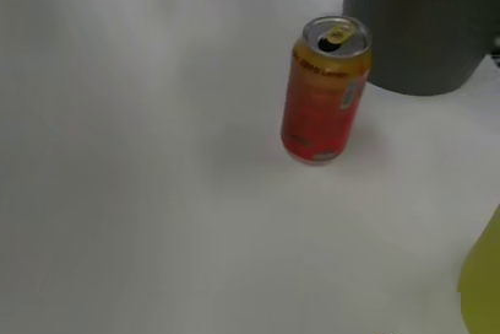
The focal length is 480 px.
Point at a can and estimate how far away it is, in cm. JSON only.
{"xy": [329, 73], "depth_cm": 37.7}
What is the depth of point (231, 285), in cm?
39.8
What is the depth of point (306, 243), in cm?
42.1
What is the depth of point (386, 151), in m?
0.481
